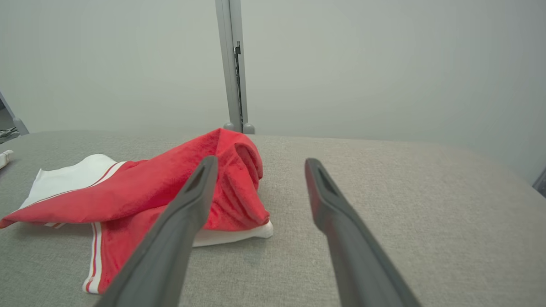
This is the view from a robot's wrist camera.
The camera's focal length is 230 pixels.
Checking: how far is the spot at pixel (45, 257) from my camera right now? approx. 218 millimeters
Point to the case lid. case lid not found
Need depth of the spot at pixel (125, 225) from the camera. approx. 227 millimeters
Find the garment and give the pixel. (155, 191)
